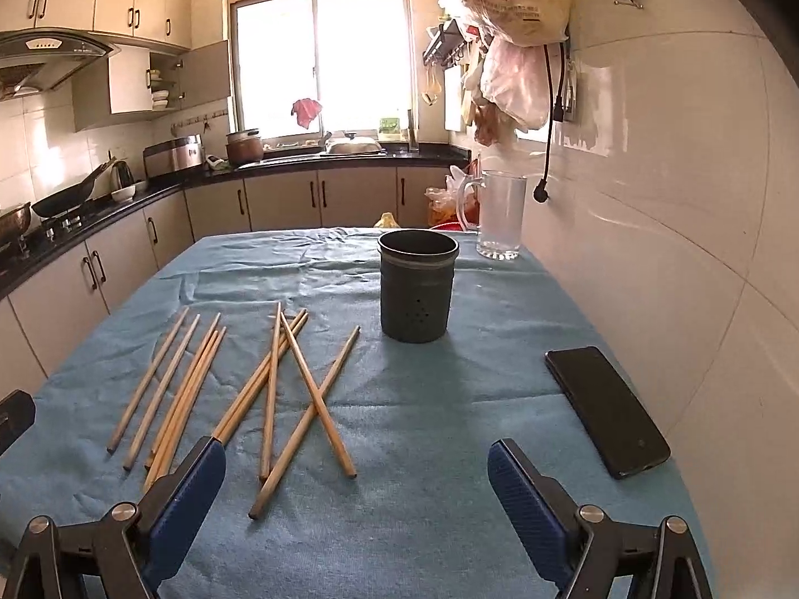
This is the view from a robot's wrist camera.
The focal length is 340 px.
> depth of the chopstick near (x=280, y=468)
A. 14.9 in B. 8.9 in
B. 8.9 in
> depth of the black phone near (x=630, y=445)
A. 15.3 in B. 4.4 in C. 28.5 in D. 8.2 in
D. 8.2 in
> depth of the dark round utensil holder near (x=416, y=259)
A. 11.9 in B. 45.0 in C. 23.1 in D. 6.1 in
A. 11.9 in
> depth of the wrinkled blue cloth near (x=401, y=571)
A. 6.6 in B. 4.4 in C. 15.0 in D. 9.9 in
A. 6.6 in
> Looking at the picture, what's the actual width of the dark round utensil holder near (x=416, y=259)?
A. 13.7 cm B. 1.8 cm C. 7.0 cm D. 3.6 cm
C. 7.0 cm
